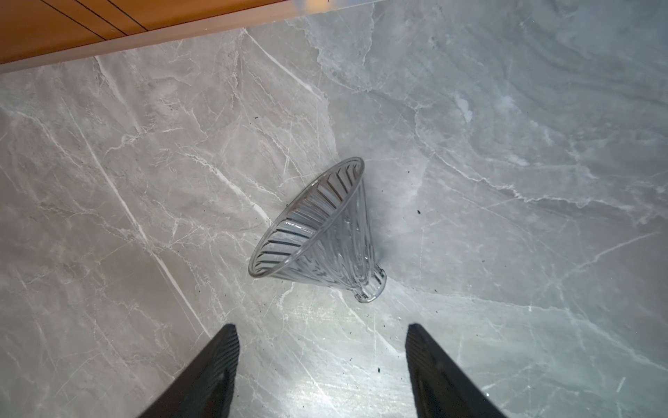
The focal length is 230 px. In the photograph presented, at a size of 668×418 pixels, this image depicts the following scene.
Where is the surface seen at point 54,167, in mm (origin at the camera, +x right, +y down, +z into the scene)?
(-360, -43, 310)

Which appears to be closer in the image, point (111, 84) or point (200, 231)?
point (200, 231)

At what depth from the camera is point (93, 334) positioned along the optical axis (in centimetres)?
28.7

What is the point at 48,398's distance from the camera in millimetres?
304

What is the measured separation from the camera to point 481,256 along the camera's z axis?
19.0 cm

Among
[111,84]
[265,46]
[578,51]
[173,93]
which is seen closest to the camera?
[578,51]

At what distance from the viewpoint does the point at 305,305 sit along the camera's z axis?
22.4 centimetres

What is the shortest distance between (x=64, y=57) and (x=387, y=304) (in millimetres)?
503

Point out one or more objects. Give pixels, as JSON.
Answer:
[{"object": "dripper", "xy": [317, 232]}]

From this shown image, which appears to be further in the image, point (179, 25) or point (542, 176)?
point (179, 25)

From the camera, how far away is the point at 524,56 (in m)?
0.186

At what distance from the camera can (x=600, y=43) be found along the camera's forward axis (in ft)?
0.573

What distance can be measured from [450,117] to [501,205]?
79mm

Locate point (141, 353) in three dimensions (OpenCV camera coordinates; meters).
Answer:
(-0.213, 0.163, 0.269)

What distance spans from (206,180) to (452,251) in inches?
9.79

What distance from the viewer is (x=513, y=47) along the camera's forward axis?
188mm

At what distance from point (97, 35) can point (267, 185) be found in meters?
0.325

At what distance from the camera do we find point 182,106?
0.263 metres
